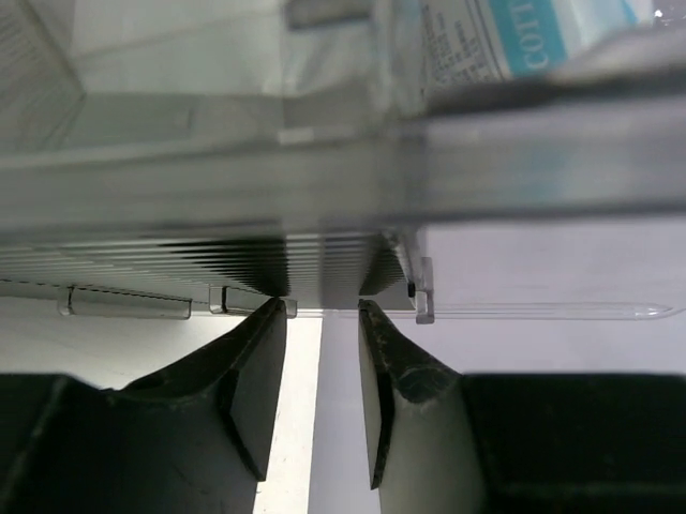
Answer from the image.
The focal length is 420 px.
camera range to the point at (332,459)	25.3 inches
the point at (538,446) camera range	1.2 inches
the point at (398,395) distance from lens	2.6 inches
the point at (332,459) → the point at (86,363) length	20.6 inches
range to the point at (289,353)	20.3 inches
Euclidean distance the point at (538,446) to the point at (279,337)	4.9 inches
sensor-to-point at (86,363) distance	7.9 inches
